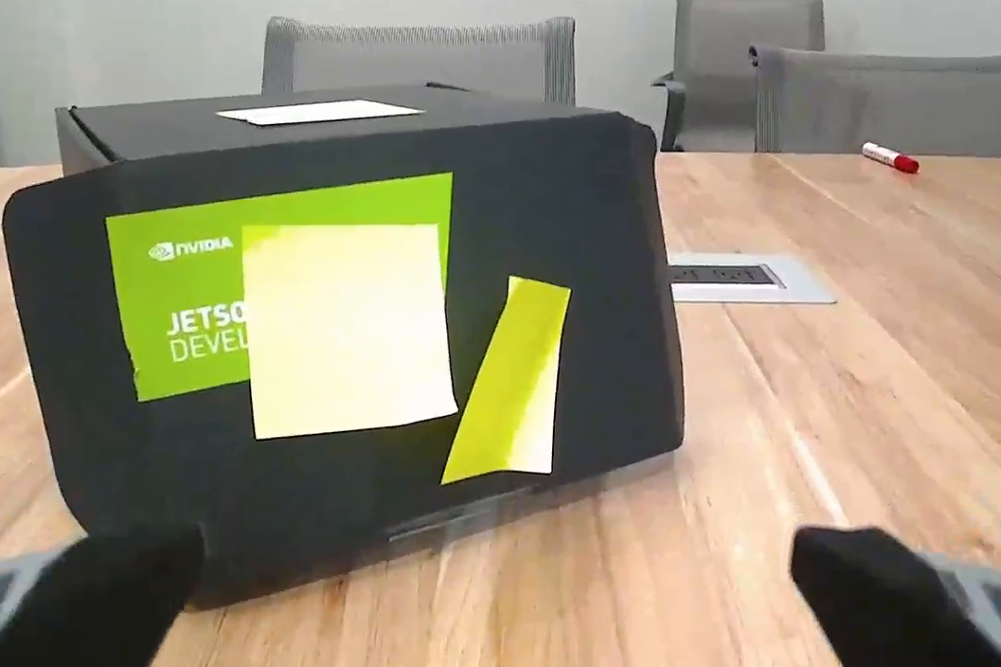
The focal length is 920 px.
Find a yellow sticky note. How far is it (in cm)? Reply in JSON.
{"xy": [342, 299], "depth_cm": 33.8}
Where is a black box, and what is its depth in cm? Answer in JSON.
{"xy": [552, 189], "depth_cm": 38.1}
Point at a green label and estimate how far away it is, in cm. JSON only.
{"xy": [173, 261], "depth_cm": 31.4}
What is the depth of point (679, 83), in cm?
256.8
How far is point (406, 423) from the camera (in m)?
0.346
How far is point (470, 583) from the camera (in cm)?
34.2
